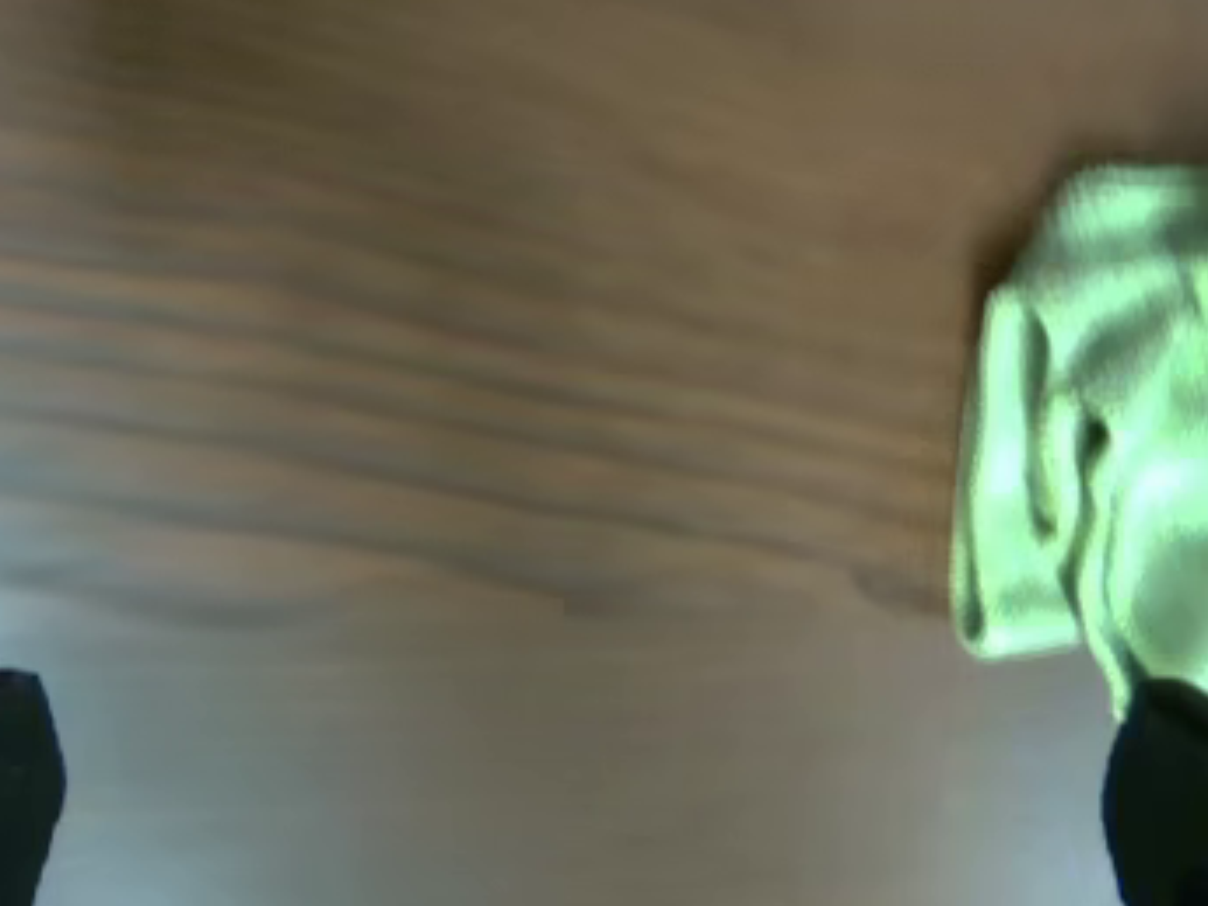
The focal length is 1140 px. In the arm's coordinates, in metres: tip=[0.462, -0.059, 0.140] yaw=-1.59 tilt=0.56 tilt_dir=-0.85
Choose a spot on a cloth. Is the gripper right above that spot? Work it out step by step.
Cloth: pixel (1199, 421)
Spot straight below the gripper: (262, 440)
Error right in the image ≈ 0.233 m
Error up in the image ≈ -0.006 m
Image right, in the arm's axes = (cos(yaw), sin(yaw)) = (cos(-1.59), sin(-1.59)) = (-0.019, -1.000)
Image up, in the arm's axes = (-sin(yaw), cos(yaw)) = (1.000, -0.019)
Move = error right × image right + error up × image up = 0.233 × (-0.019, -1.000) + (-0.006) × (1.000, -0.019) = (-0.010, -0.233) m
Goal = tip + move = (0.462, -0.059) + (-0.010, -0.233) = (0.452, -0.292) m
Length of the move = √((-0.010)² + (-0.233)²) = 0.233 m
Lined up (within 0.02 m)? 0.233 ≥ 0.02, so no
